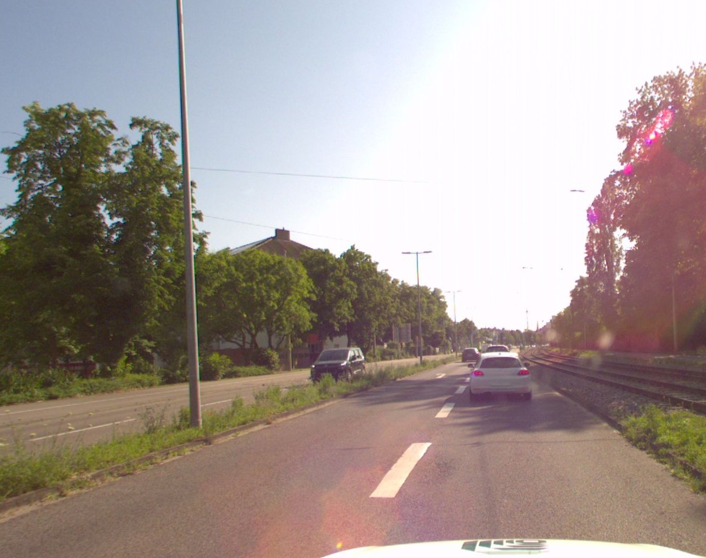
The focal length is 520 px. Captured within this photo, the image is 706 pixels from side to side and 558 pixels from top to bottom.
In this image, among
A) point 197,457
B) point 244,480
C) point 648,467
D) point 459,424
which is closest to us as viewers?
point 648,467

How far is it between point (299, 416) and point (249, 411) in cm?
111

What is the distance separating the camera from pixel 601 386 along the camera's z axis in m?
15.3

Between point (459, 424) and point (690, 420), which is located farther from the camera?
point (459, 424)

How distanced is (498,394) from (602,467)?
24.9ft

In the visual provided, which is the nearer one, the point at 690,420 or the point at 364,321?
the point at 690,420

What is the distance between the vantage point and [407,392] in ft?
60.9

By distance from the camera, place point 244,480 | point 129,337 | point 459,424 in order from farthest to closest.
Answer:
point 129,337, point 459,424, point 244,480

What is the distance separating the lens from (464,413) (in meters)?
11.8

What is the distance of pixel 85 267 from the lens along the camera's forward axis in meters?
26.7

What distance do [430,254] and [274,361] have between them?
48.7ft

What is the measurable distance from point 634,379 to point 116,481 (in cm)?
1636

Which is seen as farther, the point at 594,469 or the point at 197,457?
the point at 197,457

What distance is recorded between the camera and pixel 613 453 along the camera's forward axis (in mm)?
6263

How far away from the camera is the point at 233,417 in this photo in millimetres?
11328

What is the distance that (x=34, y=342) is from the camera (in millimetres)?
43424

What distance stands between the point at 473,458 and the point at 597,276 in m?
68.1

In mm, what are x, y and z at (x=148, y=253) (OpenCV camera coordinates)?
(-9222, -1011, 28980)

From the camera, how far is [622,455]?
6.12m

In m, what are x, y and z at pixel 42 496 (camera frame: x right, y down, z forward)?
(-3.13, 2.30, 6.35)

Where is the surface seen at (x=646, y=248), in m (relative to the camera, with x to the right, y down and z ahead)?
(20.58, -2.40, 33.33)

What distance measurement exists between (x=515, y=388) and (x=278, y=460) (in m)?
7.54

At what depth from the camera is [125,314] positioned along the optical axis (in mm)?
29201
